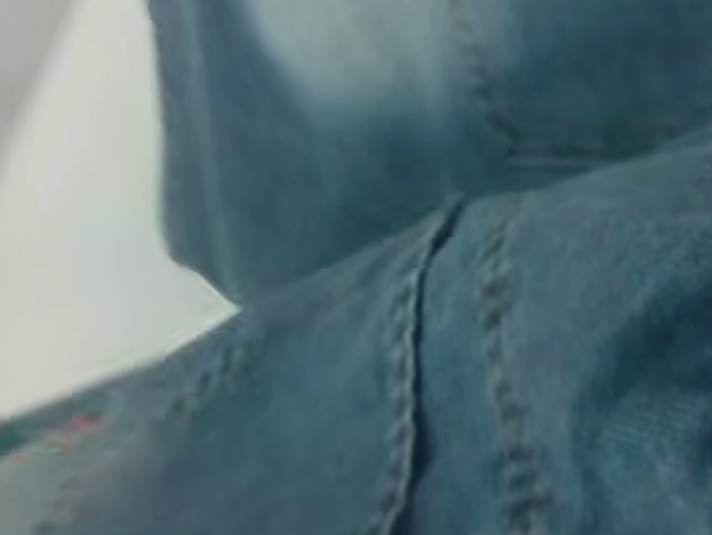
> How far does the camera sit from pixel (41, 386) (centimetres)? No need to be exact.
84 cm
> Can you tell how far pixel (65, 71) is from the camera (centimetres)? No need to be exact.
71 cm
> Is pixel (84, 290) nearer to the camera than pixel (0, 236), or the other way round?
Pixel (84, 290)
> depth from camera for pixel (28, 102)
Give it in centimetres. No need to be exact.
77 cm
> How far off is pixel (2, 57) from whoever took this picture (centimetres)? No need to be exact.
81 cm
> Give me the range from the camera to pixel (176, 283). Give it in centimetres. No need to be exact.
62 cm
